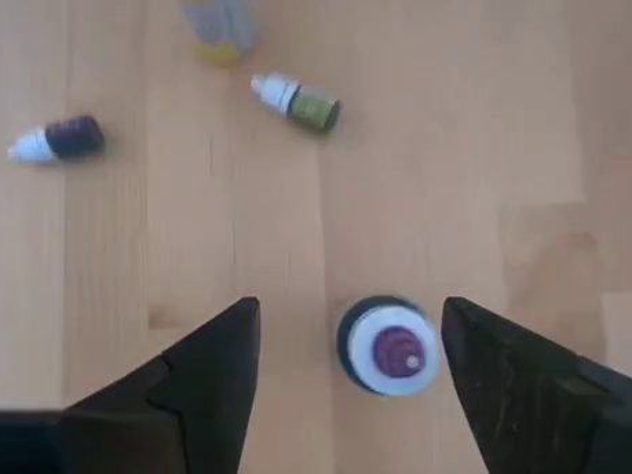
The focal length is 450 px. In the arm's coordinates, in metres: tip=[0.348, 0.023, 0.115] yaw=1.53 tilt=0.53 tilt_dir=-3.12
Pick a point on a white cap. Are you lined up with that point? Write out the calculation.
White cap: pixel (273, 87)
Spot straight below the gripper: (332, 323)
Error right in the picture ≈ -0.029 m
Error up in the picture ≈ 0.122 m
Picture right, in the arm's axes = (cos(yaw), sin(yaw)) = (cos(1.53), sin(1.53)) = (0.041, 0.999)
Picture up, in the arm's axes = (-sin(yaw), cos(yaw)) = (-0.999, 0.041)
Move = error right · picture right + error up · picture up = -0.029 · (0.041, 0.999) + 0.122 · (-0.999, 0.041) = (-0.123, -0.024) m
New position = tip + move = (0.348, 0.023) + (-0.123, -0.024) = (0.225, -0.001) m
Length of the move = √((-0.123)² + (-0.024)²) = 0.125 m
Lined up (within 0.02 m)? 0.125 ≥ 0.02, so no
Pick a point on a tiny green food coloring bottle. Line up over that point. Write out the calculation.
Tiny green food coloring bottle: pixel (298, 101)
Spot straight below the gripper: (332, 323)
Error right in the picture ≈ -0.017 m
Error up in the picture ≈ 0.114 m
Picture right, in the arm's axes = (cos(yaw), sin(yaw)) = (cos(1.53), sin(1.53)) = (0.041, 0.999)
Picture up, in the arm's axes = (-sin(yaw), cos(yaw)) = (-0.999, 0.041)
Move = error right · picture right + error up · picture up = -0.017 · (0.041, 0.999) + 0.114 · (-0.999, 0.041) = (-0.115, -0.012) m
New position = tip + move = (0.348, 0.023) + (-0.115, -0.012) = (0.233, 0.011) m
Length of the move = √((-0.115)² + (-0.012)²) = 0.116 m
Lined up before moving (within 0.02 m)? 0.116 ≥ 0.02, so no
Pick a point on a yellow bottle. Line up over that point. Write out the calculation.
Yellow bottle: pixel (225, 47)
Spot straight below the gripper: (332, 323)
Error right in the picture ≈ -0.054 m
Error up in the picture ≈ 0.141 m
Picture right, in the arm's axes = (cos(yaw), sin(yaw)) = (cos(1.53), sin(1.53)) = (0.041, 0.999)
Picture up, in the arm's axes = (-sin(yaw), cos(yaw)) = (-0.999, 0.041)
Move = error right · picture right + error up · picture up = -0.054 · (0.041, 0.999) + 0.141 · (-0.999, 0.041) = (-0.143, -0.048) m
New position = tip + move = (0.348, 0.023) + (-0.143, -0.048) = (0.205, -0.025) m
Length of the move = √((-0.143)² + (-0.048)²) = 0.151 m
Lined up before moving (within 0.02 m)? 0.151 ≥ 0.02, so no
